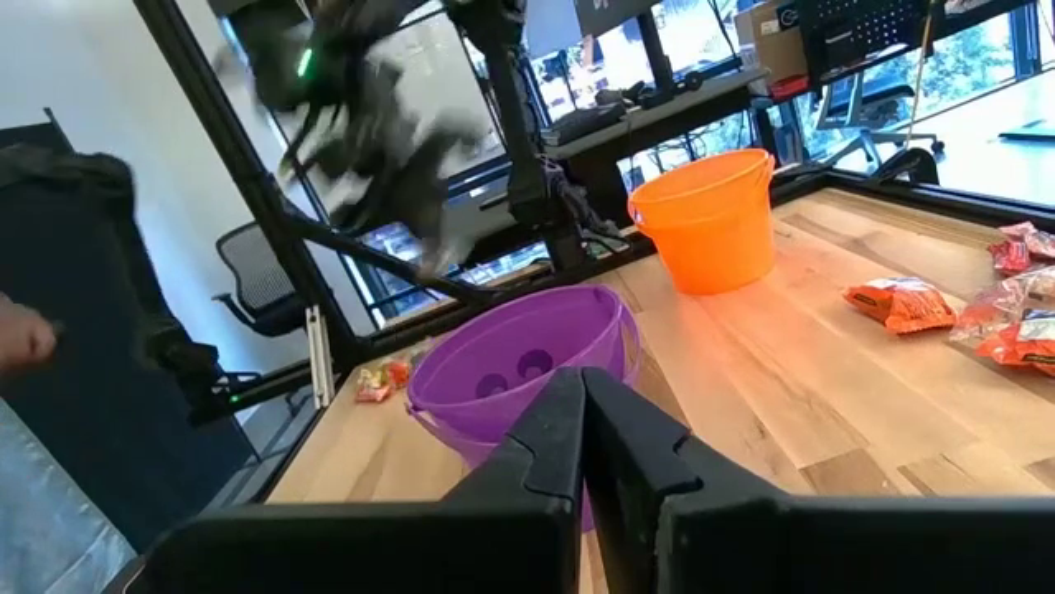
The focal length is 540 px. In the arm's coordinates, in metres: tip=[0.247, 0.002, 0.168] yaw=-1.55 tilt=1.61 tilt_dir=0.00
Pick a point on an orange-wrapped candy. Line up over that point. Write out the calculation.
Orange-wrapped candy: at (902, 302)
Going straight down, the gripper lands: below the image
Error right in the image ≈ 0.211 m
Error up in the image ≈ 0.268 m
Image right, in the arm's axes = (cos(yaw), sin(yaw)) = (cos(-1.55), sin(-1.55)) = (0.021, -1.000)
Image up, in the arm's axes = (-sin(yaw), cos(yaw)) = (1.000, 0.021)
Move = error right × image right + error up × image up = 0.211 × (0.021, -1.000) + 0.268 × (1.000, 0.021) = (0.272, -0.205) m
Target = tip + move = (0.247, 0.002) + (0.272, -0.205) = (0.519, -0.203) m
Distance to move = √(0.272² + (-0.205)²) = 0.341 m
Lined up already (within 0.02 m)? 0.341 ≥ 0.02, so no
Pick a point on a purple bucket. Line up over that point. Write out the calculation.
Purple bucket: at (482, 377)
Going straight down, the gripper lands: below the image
Error right in the image ≈ -0.096 m
Error up in the image ≈ 0.270 m
Image right, in the arm's axes = (cos(yaw), sin(yaw)) = (cos(-1.55), sin(-1.55)) = (0.021, -1.000)
Image up, in the arm's axes = (-sin(yaw), cos(yaw)) = (1.000, 0.021)
Move = error right × image right + error up × image up = -0.096 × (0.021, -1.000) + 0.270 × (1.000, 0.021) = (0.268, 0.102) m
Target = tip + move = (0.247, 0.002) + (0.268, 0.102) = (0.515, 0.104) m
Distance to move = √(0.268² + 0.102²) = 0.287 m
Lined up already (within 0.02 m)? 0.287 ≥ 0.02, so no
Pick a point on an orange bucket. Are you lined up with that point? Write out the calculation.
Orange bucket: at (701, 207)
Going straight down, the gripper lands: below the image
Error right in the image ≈ 0.126 m
Error up in the image ≈ 0.418 m
Image right, in the arm's axes = (cos(yaw), sin(yaw)) = (cos(-1.55), sin(-1.55)) = (0.021, -1.000)
Image up, in the arm's axes = (-sin(yaw), cos(yaw)) = (1.000, 0.021)
Move = error right × image right + error up × image up = 0.126 × (0.021, -1.000) + 0.418 × (1.000, 0.021) = (0.421, -0.117) m
Target = tip + move = (0.247, 0.002) + (0.421, -0.117) = (0.668, -0.115) m
Distance to move = √(0.421² + (-0.117)²) = 0.437 m
Lined up (within 0.02 m)? 0.437 ≥ 0.02, so no
